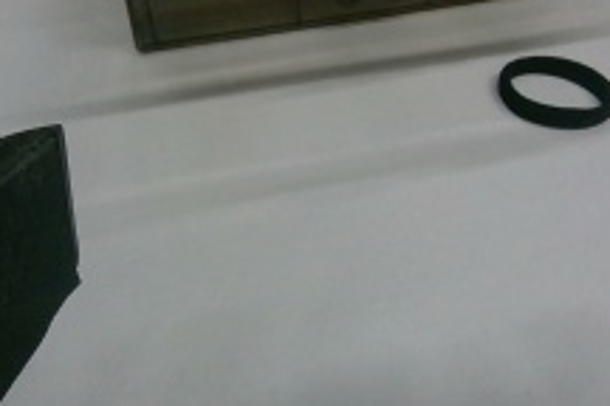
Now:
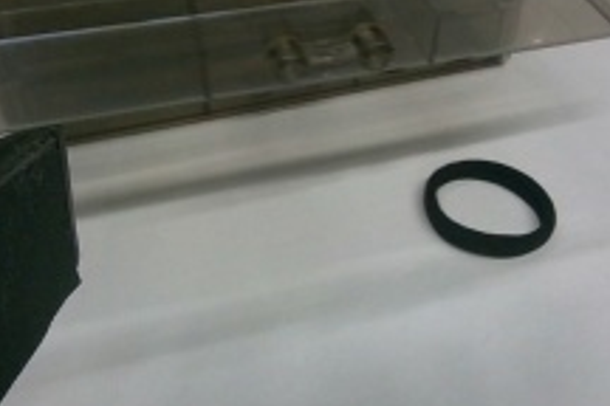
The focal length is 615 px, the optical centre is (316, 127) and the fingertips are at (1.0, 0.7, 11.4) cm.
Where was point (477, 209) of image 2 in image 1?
[547, 92]
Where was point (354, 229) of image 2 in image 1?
[437, 108]
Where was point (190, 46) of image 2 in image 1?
out of view
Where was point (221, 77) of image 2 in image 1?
out of view
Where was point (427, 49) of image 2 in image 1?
out of view
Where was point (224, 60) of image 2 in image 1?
out of view
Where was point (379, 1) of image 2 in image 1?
out of view
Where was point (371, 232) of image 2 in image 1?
[451, 110]
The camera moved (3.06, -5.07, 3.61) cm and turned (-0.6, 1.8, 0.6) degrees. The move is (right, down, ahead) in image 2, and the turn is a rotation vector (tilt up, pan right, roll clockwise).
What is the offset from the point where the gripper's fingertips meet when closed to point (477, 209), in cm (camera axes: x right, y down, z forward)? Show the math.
Match in image 1: (547, 92)
Lens distortion: small
Without the rotation = (547, 92) rotated by (0.6, -1.8, -0.6) degrees = (525, 84)
Shift in y = 84 - 209 = -125 px
Pixels from centre = 84 - 127 = -43 px
Depth = (focal length * move down - pixels from centre * move ahead) / shift = (615 * (-5.07) - (-43) * 3.61) / (-125) = (-3118.05 - (-155.23)) / (-125) = -2962.82 / (-125) = 23.7 cm
Right of the camera = (x - centre x) * depth / focal length = (477 - 316) * 23.7 / 615 = 6.2 cm
Down from the camera = (y - centre y) * depth / focal length = (209 - 127) * 23.7 / 615 = 3.2 cm
From the fingertips = (right, down, depth) - fingertips = (6.2, 3.2, 23.7) - (1.0, 0.7, 11.4) = (5.2, 2.5, 12.3) cm
If I closed now, would that point be between the fingertips? no
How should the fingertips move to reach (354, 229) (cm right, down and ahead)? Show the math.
Match in image 1: (437, 108)
Lens distortion: small
Without the rotation = (437, 108) rotated by (0.6, -1.8, -0.6) degrees = (417, 101)
Shift in y = 101 - 229 = -128 px
Pixels from centre = 101 - 127 = -26 px
Depth = (focal length * move down - pixels from centre * move ahead) / shift = (615 * (-5.07) - (-26) * 3.61) / (-128) = (-3118.05 - (-93.86)) / (-128) = -3024.19 / (-128) = 23.6 cm
Right of the camera = (x - centre x) * depth / focal length = (354 - 316) * 23.6 / 615 = 1.5 cm
Down from the camera = (y - centre y) * depth / focal length = (229 - 127) * 23.6 / 615 = 3.9 cm
From the fingertips = (right, down, depth) - fingertips = (1.5, 3.9, 23.6) - (1.0, 0.7, 11.4) = (0.5, 3.2, 12.2) cm
If I closed now, would that point be between the fingertips? no
